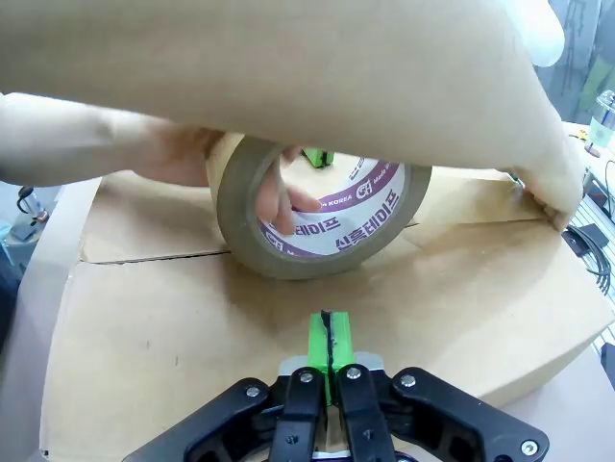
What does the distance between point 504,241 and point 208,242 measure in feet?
0.650

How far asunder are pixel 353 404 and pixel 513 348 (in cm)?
12.4

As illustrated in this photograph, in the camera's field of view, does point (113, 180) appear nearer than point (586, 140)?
Yes

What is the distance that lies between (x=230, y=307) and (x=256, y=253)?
33 millimetres

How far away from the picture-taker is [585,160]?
696 mm

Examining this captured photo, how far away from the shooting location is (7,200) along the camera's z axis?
1.445 metres

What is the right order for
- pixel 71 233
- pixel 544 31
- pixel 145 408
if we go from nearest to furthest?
pixel 145 408
pixel 71 233
pixel 544 31

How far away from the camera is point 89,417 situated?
0.124 m

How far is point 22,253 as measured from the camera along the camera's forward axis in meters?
1.028

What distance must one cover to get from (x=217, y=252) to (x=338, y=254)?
70 millimetres

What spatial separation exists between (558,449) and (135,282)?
33.8cm

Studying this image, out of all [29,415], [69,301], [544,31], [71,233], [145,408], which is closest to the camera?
[145,408]

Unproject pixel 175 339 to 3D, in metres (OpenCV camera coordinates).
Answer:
(-0.064, 0.052, 0.159)

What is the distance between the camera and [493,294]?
18.2 centimetres

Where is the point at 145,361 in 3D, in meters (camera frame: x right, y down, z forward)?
(-0.077, 0.061, 0.149)

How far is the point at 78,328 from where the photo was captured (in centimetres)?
15.7

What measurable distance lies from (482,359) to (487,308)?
0.109 ft

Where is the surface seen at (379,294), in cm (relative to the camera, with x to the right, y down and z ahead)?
(4.0, 3.2, 18.5)

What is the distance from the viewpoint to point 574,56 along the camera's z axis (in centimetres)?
254.4

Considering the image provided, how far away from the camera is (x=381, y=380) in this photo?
10.1cm

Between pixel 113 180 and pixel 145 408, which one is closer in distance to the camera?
pixel 145 408

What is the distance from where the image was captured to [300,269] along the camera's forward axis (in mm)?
184

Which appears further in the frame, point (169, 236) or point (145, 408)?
point (169, 236)
